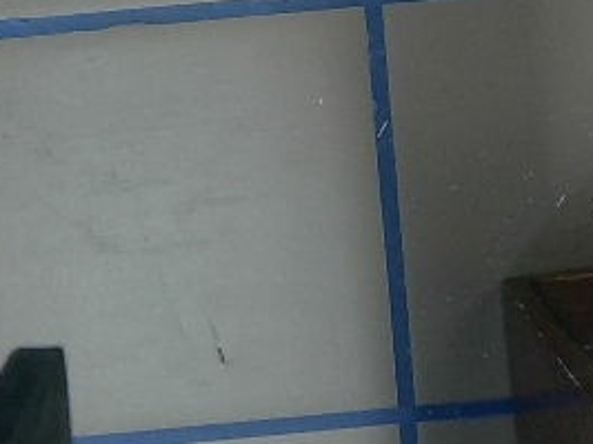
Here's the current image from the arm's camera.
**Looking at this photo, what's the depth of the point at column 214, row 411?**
60.2 cm

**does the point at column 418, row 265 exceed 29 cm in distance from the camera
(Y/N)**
Y

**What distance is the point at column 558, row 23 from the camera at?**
55.6 cm

